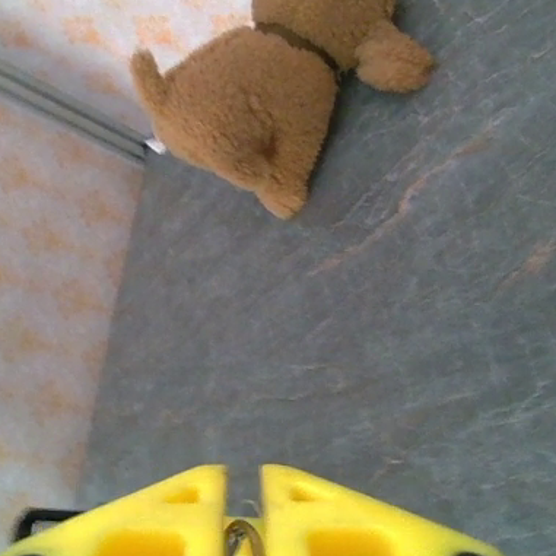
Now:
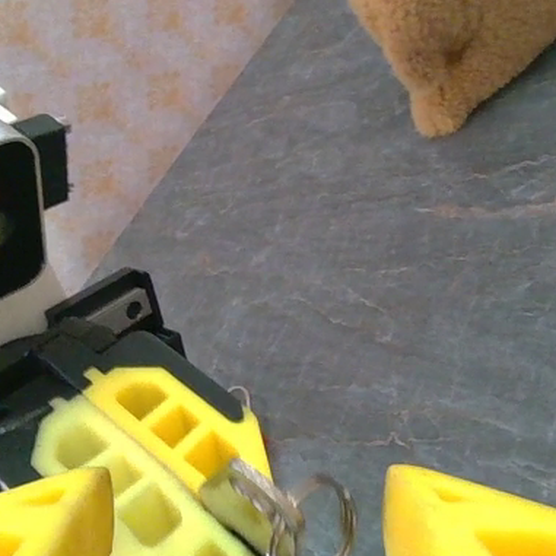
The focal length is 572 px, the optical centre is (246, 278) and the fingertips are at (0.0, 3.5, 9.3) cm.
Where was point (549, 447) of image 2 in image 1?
[500, 389]
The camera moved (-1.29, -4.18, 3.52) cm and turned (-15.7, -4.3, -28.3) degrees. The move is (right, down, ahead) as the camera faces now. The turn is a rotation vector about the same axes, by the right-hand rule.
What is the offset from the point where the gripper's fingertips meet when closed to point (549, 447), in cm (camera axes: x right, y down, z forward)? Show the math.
Match in image 1: (500, 389)
Lens distortion: small
Without the rotation = (500, 389) rotated by (15.7, 4.3, 28.3) degrees = (494, 354)
Parallax in y = 354 - 447 = -93 px
Pixels from centre = 354 - 278 = 76 px
Depth = (focal length · move down - pixels from centre · move ahead) / parallax = (572 · (-4.18) - 76 · 3.52) / (-93) = (-2390.96 - 267.52) / (-93) = -2658.48 / (-93) = 28.6 cm
Right of the camera ≈ 15.3 cm
Down from the camera ≈ 8.5 cm
From the fingertips = (right, down, depth) - fingertips = (15.3, 8.5, 28.6) - (0.0, 3.5, 9.3) = (15.3, 5.0, 19.3) cm
Between the fingers? no
